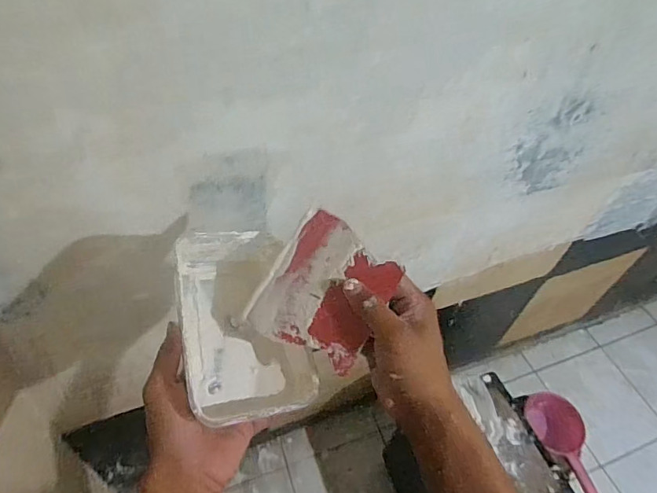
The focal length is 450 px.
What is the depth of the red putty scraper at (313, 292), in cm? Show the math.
Edge pixels: (344, 221), (271, 340)
Real size ≈ 12.5 cm
Apparent size = √((344 - 271)² + (340 - 221)²) = 140 px
Depth = focal length · real size / apparent size = 450 · 12.5 / 140 = 40.2 cm
